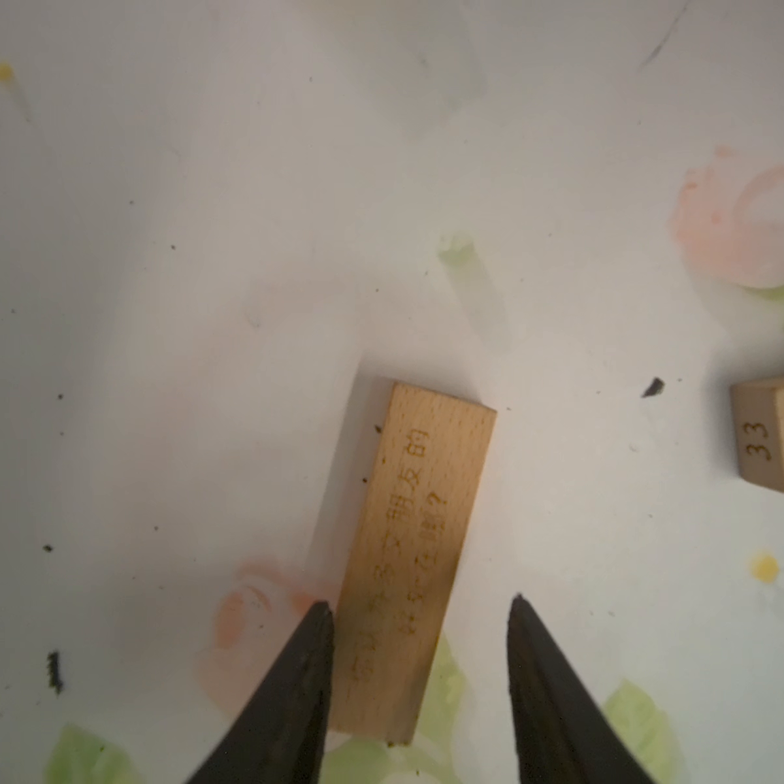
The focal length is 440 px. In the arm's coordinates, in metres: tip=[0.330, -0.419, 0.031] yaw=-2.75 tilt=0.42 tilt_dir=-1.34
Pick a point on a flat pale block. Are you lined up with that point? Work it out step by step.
Flat pale block: pixel (415, 523)
Going straight down, the gripper lands at: (423, 612)
Gap right in the picture ≈ -0.002 m
Gap up in the picture ≈ 0.019 m
Picture right, in the arm's axes = (cos(yaw), sin(yaw)) = (cos(-2.75), sin(-2.75)) = (-0.924, -0.382)
Picture up, in the arm's axes = (-sin(yaw), cos(yaw)) = (0.382, -0.924)
Move = gap right × picture right + gap up × picture up = -0.002 × (-0.924, -0.382) + 0.019 × (0.382, -0.924) = (0.009, -0.017) m
Goal = tip + move = (0.330, -0.419) + (0.009, -0.017) = (0.339, -0.436) m
Length of the move = √(0.009² + (-0.017)²) = 0.019 m
Lined up (within 0.02 m)? 0.019 < 0.02, so yes
